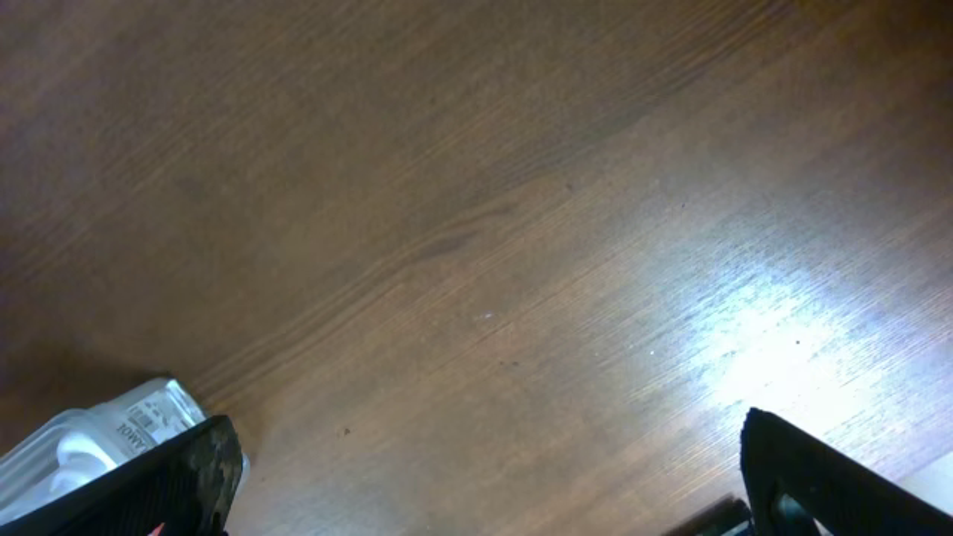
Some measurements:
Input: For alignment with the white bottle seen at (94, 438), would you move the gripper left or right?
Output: left
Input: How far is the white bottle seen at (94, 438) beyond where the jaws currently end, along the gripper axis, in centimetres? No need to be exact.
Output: 16 centimetres
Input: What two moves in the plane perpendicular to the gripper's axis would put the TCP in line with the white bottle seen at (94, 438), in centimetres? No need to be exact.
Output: left by 24 centimetres; down by 15 centimetres
